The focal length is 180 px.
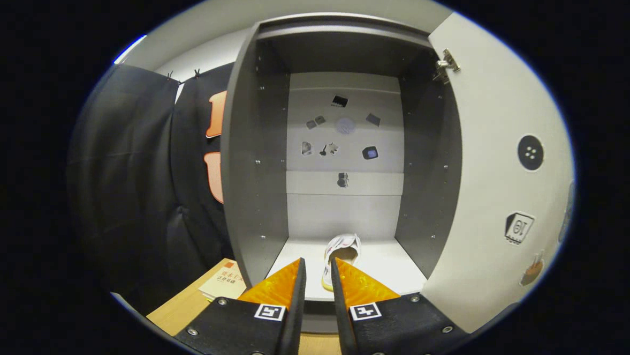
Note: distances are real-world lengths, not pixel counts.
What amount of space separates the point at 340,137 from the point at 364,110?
0.13 m

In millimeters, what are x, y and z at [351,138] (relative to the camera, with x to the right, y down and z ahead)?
(110, -138, 515)

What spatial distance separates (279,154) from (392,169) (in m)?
0.33

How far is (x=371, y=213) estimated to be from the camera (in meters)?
0.52

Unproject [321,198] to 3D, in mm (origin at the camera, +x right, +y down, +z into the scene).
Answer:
(21, 73, 526)

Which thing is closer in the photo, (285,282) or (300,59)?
(285,282)

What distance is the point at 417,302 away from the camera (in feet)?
0.17

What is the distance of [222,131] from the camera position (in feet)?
0.68

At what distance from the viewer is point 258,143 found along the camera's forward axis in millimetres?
316

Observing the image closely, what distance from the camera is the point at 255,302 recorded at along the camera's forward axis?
0.203 feet

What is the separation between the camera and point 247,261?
0.25m

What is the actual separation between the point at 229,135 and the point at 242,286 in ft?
1.90

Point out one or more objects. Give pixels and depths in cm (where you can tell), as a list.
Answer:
- wooden floor (187, 309)
- white shoe (341, 250)
- open shoe cabinet (342, 148): 51.8 cm
- booklet (225, 282): 47.1 cm
- cabinet door (500, 169)
- cabinet floor (391, 266): 33.7 cm

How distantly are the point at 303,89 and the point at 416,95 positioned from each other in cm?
35.0

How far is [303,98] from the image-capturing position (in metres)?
0.52

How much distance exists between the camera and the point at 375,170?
508 millimetres

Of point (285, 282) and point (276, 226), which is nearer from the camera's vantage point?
point (285, 282)

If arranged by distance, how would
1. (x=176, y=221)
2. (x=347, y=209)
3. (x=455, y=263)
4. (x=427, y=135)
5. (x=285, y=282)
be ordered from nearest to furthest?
(x=285, y=282), (x=455, y=263), (x=427, y=135), (x=347, y=209), (x=176, y=221)
